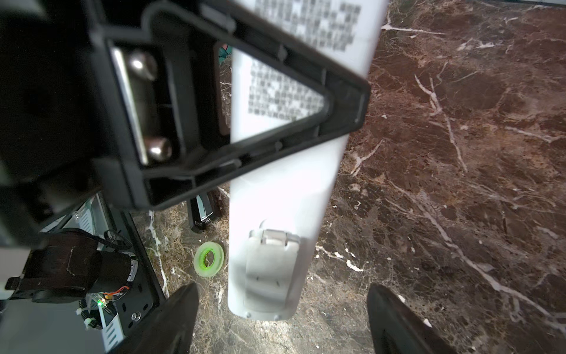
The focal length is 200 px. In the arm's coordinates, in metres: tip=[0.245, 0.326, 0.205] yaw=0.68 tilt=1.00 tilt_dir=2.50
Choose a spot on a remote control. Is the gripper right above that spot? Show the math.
Remote control: pixel (284, 196)
Spot straight below the gripper: (293, 296)
Offset right in the picture: about 0.012 m, after correcting for the viewing angle (in raw pixels, the point is left of the landing spot)
Offset up in the picture: about 0.037 m
Picture right, in the arm's axes = (cos(yaw), sin(yaw)) = (cos(0.68), sin(0.68)) = (0.778, 0.629)
Picture up, in the arm's axes = (-sin(yaw), cos(yaw)) = (-0.629, 0.778)
Move = offset right * picture right + offset up * picture up = 0.012 * (0.778, 0.629) + 0.037 * (-0.629, 0.778) = (-0.014, 0.036) m
New position = tip + move = (0.245, 0.326) + (-0.014, 0.036) = (0.231, 0.362) m
Distance to move = sqrt((-0.014)^2 + 0.036^2) = 0.039 m
Lined up (within 0.02 m)? 0.039 >= 0.02, so no
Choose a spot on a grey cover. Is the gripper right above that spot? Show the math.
Grey cover: pixel (269, 269)
Spot straight below the gripper: (293, 296)
Offset right in the picture: about -0.007 m
Offset up in the picture: about 0.012 m
Picture right, in the arm's axes = (cos(yaw), sin(yaw)) = (cos(0.68), sin(0.68)) = (0.778, 0.629)
Picture up, in the arm's axes = (-sin(yaw), cos(yaw)) = (-0.629, 0.778)
Move = offset right * picture right + offset up * picture up = -0.007 * (0.778, 0.629) + 0.012 * (-0.629, 0.778) = (-0.013, 0.005) m
New position = tip + move = (0.245, 0.326) + (-0.013, 0.005) = (0.232, 0.331) m
Distance to move = sqrt((-0.013)^2 + 0.005^2) = 0.014 m
Lined up (within 0.02 m)? 0.014 < 0.02, so yes
